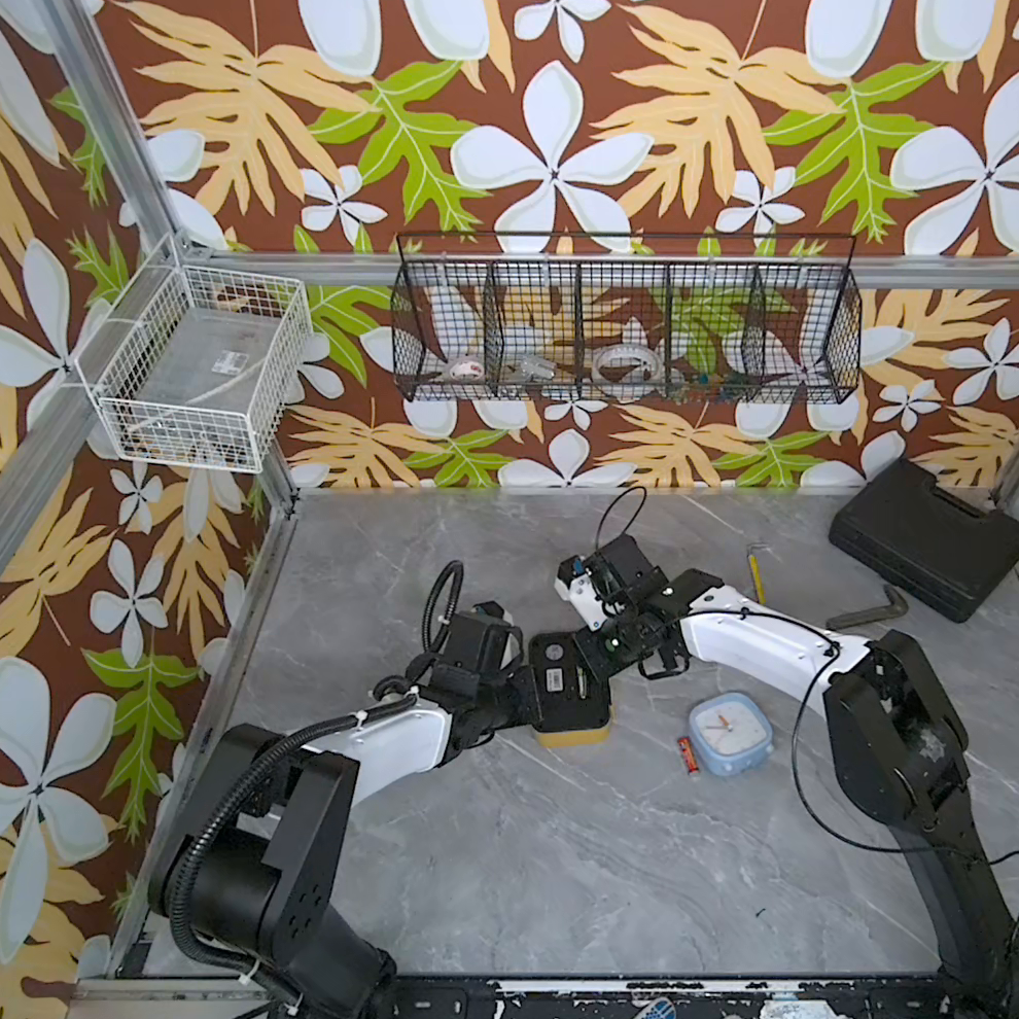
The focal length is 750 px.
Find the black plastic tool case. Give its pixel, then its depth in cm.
(953, 551), 110.4 cm
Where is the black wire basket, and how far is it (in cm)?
(589, 313), 98.4 cm
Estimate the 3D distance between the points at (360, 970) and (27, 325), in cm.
66.4
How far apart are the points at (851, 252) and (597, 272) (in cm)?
31.0
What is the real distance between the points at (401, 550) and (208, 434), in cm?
39.4
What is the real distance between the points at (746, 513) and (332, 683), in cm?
67.2
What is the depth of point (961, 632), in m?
1.067
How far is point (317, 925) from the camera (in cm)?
49.7
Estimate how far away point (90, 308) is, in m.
0.802
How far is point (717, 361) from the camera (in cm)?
108.5
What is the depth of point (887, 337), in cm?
104.0
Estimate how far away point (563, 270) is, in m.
0.928
